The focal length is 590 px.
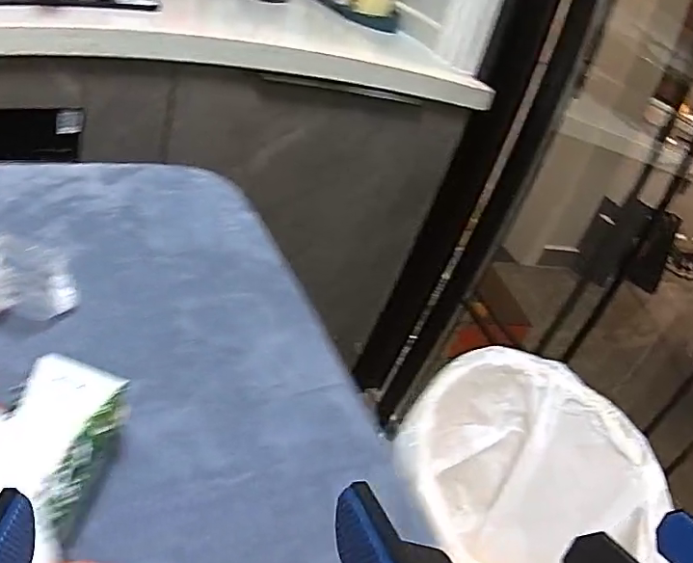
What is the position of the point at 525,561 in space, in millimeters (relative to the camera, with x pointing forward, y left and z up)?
(531, -195, -267)

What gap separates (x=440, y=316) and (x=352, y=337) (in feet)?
0.714

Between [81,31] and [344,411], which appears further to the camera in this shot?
[81,31]

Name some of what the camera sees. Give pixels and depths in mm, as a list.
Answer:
- blue table [228, 386]: 357 mm

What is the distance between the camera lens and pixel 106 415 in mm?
253

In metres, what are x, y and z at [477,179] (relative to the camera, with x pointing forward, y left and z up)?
(1.045, -0.241, 0.182)

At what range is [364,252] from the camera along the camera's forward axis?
3.649ft

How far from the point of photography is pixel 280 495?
1.014 ft

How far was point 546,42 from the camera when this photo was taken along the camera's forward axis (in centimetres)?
91.6

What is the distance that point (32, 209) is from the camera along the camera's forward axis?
424 mm

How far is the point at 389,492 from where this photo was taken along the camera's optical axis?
0.342 metres

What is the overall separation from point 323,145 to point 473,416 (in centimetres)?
53.8

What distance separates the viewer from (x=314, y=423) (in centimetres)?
36.0

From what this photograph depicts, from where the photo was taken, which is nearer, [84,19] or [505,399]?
[505,399]

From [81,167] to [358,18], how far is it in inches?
29.75

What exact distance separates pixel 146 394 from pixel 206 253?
15.8 centimetres

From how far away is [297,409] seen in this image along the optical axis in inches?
14.31

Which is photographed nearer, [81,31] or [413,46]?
[81,31]
